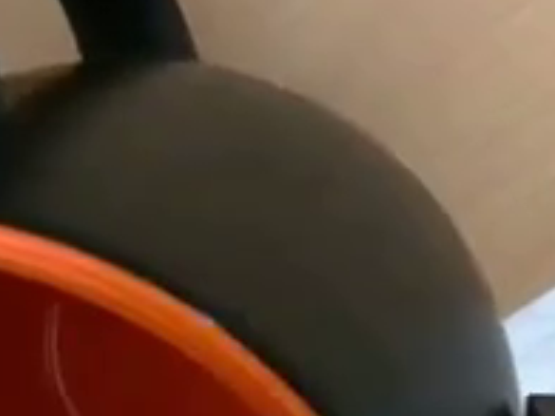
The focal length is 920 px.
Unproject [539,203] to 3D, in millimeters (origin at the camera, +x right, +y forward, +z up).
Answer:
(48, 164, 1)

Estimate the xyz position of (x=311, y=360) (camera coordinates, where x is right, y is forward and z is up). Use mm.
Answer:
(3, 73, -12)

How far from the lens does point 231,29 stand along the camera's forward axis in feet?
0.545

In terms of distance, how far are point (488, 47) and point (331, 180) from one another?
0.245 ft

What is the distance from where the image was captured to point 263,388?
6.9cm

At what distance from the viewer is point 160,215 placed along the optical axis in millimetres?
77

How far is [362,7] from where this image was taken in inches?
6.39

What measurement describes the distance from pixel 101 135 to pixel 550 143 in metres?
0.100

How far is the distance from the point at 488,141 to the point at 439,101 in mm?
11

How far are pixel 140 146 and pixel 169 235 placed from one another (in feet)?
0.044

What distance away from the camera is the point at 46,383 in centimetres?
14.0

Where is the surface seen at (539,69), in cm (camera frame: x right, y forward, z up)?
(4.6, 16.0, 2.4)

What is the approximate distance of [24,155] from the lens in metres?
0.078

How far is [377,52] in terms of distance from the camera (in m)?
0.163

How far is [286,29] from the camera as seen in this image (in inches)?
6.48

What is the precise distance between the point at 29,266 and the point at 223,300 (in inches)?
0.57

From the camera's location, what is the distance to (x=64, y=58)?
0.564 feet
